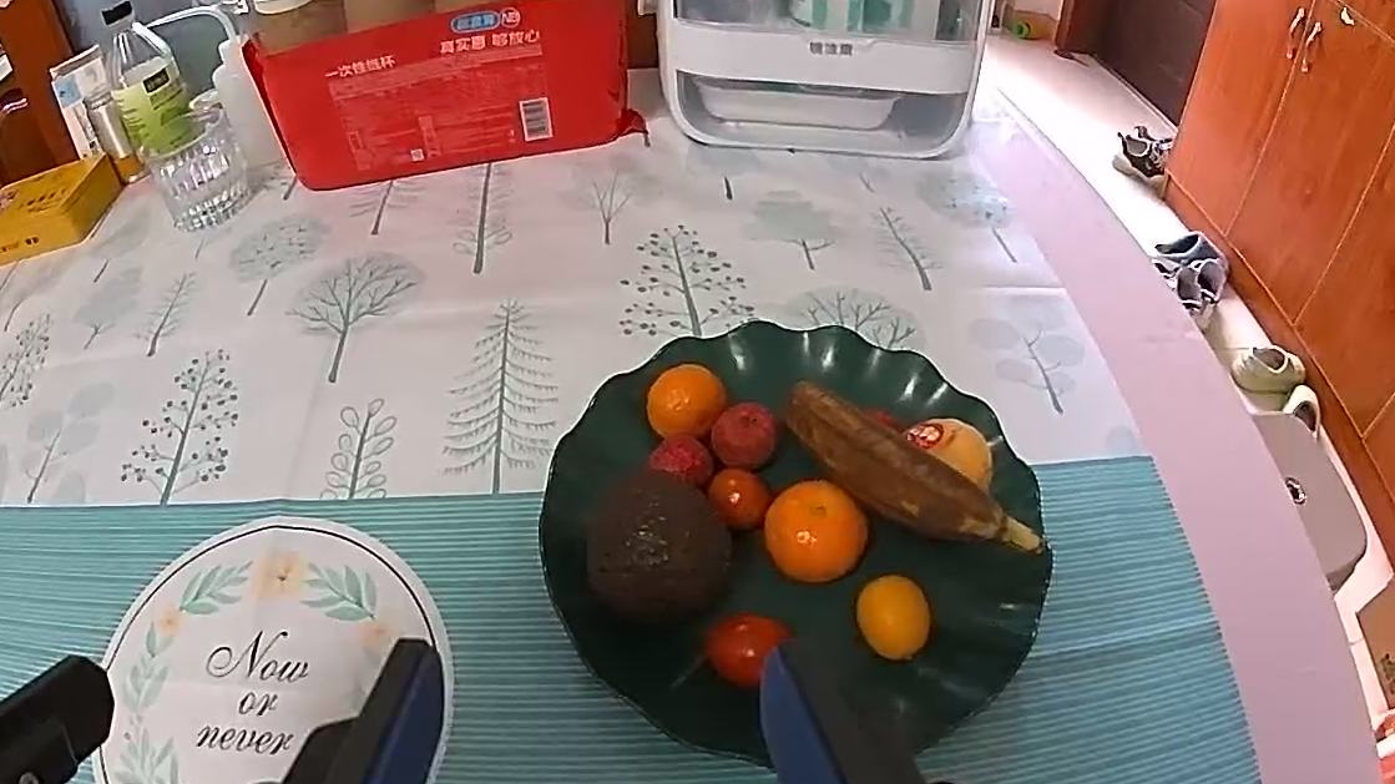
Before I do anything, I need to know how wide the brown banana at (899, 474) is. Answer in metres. Around 0.035 m.
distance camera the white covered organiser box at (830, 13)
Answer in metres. Around 0.470 m.
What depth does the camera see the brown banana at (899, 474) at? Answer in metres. Around 0.291 m.
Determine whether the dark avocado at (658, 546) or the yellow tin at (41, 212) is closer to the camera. The dark avocado.
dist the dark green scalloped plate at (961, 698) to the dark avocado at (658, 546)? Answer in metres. Around 0.144 m.
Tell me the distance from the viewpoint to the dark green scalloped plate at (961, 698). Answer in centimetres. Around 28.0 cm.
